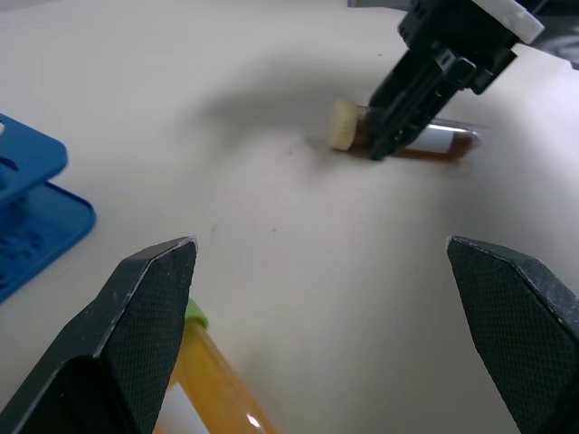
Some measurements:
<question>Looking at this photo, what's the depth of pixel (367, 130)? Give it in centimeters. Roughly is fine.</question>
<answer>I'd estimate 25 cm.</answer>
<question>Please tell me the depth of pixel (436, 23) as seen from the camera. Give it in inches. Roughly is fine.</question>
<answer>I'd say 8 in.</answer>
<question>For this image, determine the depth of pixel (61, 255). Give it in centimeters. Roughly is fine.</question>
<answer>It's 17 cm away.</answer>
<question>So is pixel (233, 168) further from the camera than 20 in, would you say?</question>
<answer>no</answer>
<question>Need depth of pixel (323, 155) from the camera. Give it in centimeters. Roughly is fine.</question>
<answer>It's 25 cm away.</answer>
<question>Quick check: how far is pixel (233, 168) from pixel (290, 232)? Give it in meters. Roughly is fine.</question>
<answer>It's about 0.06 m.</answer>
